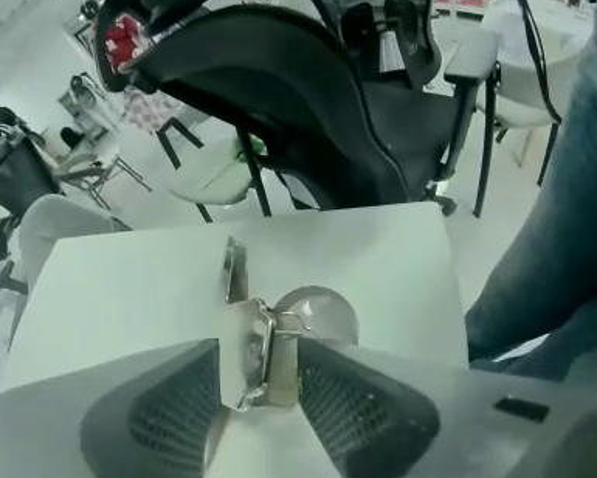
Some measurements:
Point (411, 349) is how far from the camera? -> Approx. 17.1 centimeters.
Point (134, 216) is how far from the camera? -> Approx. 179.6 centimeters.
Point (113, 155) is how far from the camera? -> Approx. 153.3 centimeters.
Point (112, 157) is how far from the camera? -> Approx. 152.3 centimeters.
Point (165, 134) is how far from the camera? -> Approx. 91.3 centimeters.
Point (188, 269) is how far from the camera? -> Approx. 24.2 centimeters.
